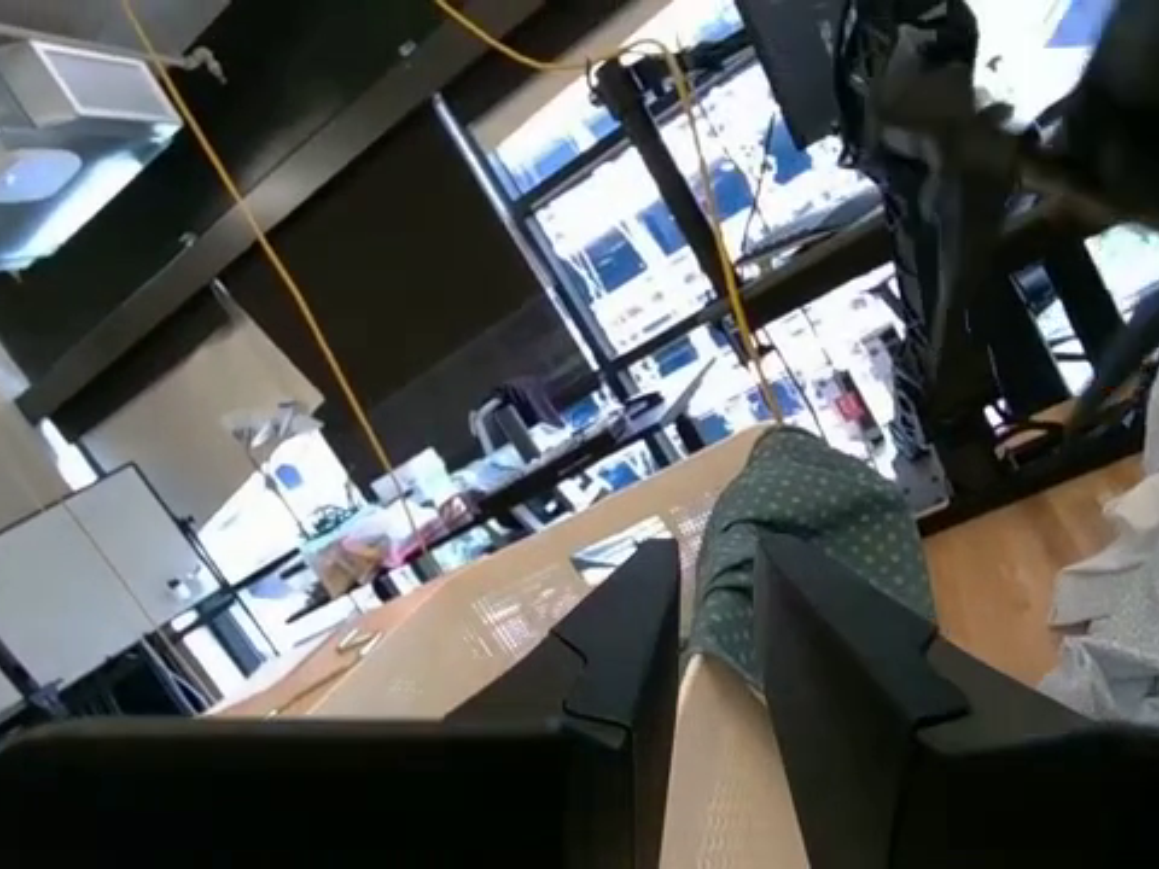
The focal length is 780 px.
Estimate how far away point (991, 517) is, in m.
0.722
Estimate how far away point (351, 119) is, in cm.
324.4
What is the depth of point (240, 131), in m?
3.304
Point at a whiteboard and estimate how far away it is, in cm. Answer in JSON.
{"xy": [66, 614], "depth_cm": 335.2}
